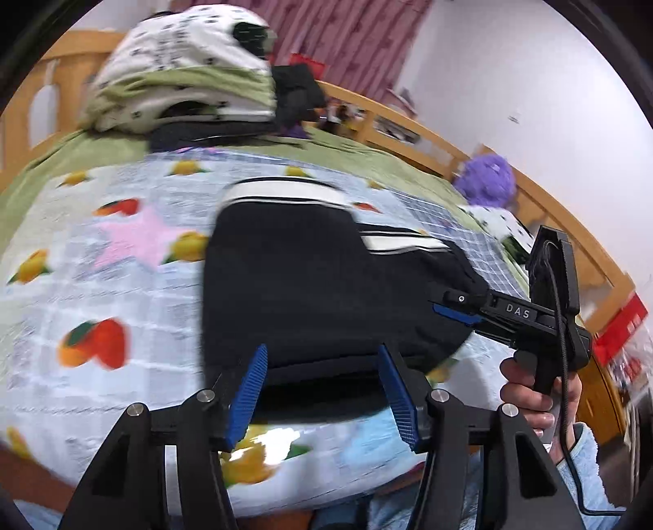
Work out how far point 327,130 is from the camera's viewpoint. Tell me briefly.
Point 327,130 sits 171.3 cm from the camera.
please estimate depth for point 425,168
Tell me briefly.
The distance from the camera to point 425,168 is 131.6 cm.
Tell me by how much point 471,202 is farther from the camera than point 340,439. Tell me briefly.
Along the optical axis, point 471,202 is offset behind point 340,439 by 104.2 cm.
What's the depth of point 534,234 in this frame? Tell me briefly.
Looking through the camera, point 534,234 is about 102.0 cm away.
